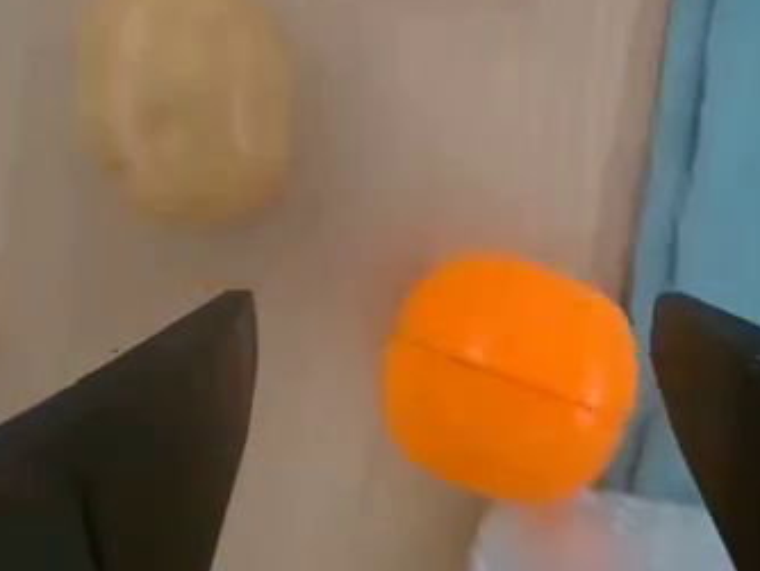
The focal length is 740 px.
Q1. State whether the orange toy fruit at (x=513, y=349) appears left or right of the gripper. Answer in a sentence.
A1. Horizontally, the orange toy fruit at (x=513, y=349) is offset from the gripper to the right.

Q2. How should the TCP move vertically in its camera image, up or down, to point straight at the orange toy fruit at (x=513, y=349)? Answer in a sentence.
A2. In image space, the end effector points at the orange toy fruit at (x=513, y=349) after moving down.

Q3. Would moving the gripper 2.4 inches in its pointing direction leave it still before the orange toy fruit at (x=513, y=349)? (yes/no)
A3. No.

